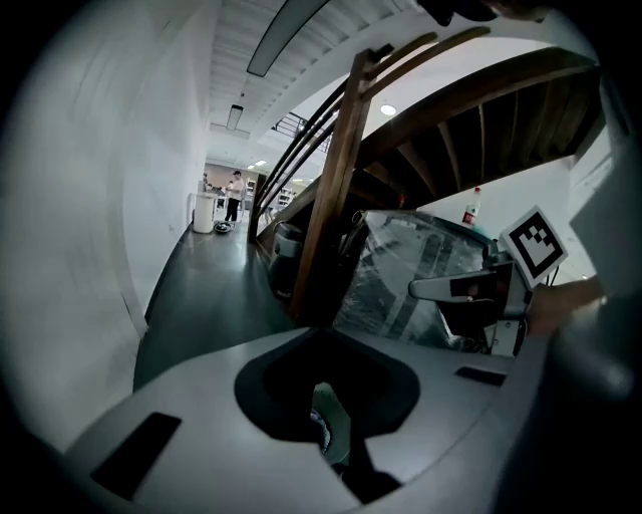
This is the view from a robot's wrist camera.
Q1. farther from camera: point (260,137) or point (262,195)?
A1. Point (260,137).

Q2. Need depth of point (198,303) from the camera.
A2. About 1.07 m.

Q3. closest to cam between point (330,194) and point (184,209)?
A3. Point (330,194).

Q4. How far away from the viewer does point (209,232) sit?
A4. About 2.70 m.

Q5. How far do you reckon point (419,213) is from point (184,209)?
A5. About 3.14 m.

